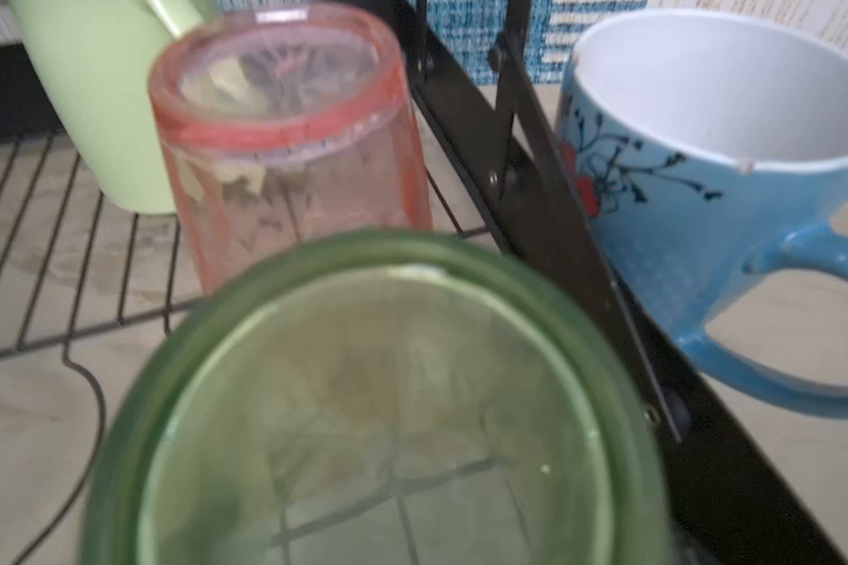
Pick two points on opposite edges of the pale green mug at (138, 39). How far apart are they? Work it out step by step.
Physical size ~ 7.3 cm
Edge pixels: (41, 81), (219, 6)
Size in pixels = sqrt((219 - 41)**2 + (81 - 6)**2) = 193 px
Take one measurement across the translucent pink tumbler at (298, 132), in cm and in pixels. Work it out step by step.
Physical size ~ 6.2 cm
Edge pixels: (167, 165), (410, 105)
Size in pixels = sqrt((410 - 167)**2 + (165 - 105)**2) = 250 px
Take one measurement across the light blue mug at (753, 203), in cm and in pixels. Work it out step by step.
Physical size ~ 12.3 cm
Edge pixels: (696, 10), (817, 415)
Size in pixels = sqrt((817 - 696)**2 + (415 - 10)**2) = 423 px
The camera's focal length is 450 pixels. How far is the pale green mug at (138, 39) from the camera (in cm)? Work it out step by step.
Distance = focal length * physical size / size in pixels = 450 * 7.3 / 193 = 17.0 cm
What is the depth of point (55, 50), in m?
0.164
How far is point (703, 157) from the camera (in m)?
0.105
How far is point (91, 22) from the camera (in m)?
0.160
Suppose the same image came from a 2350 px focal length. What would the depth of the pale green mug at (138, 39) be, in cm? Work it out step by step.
Distance = focal length * physical size / size in pixels = 2350 * 7.3 / 193 = 88.9 cm
